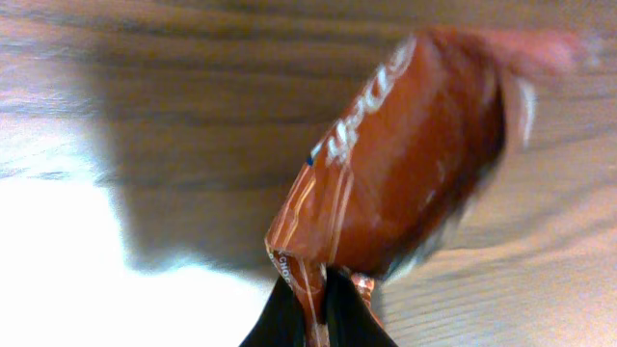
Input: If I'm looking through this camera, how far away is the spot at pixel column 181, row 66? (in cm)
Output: 7.0 cm
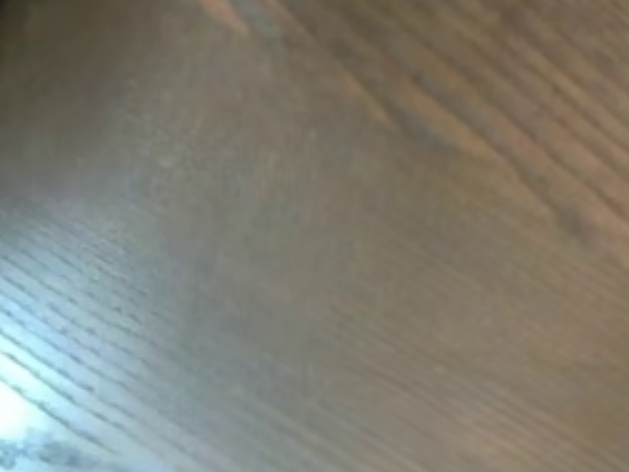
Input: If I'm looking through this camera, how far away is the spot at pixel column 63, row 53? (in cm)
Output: 33.4 cm
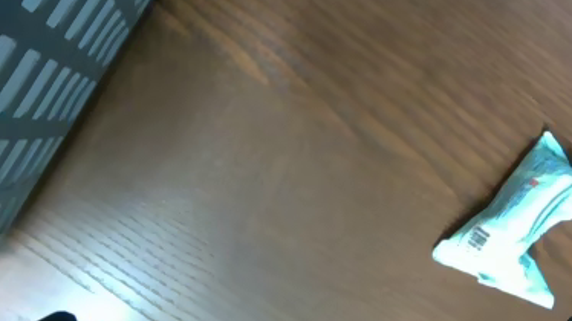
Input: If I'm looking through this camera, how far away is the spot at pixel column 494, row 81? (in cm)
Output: 36.9 cm
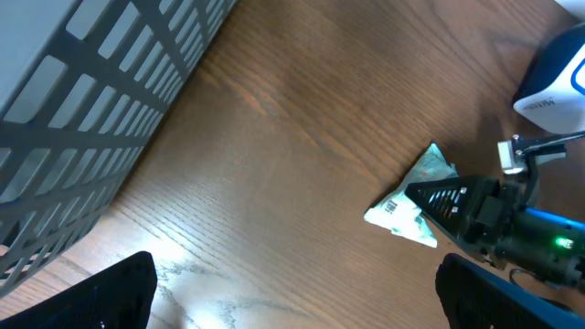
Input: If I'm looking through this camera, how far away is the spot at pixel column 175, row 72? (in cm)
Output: 24.4 cm
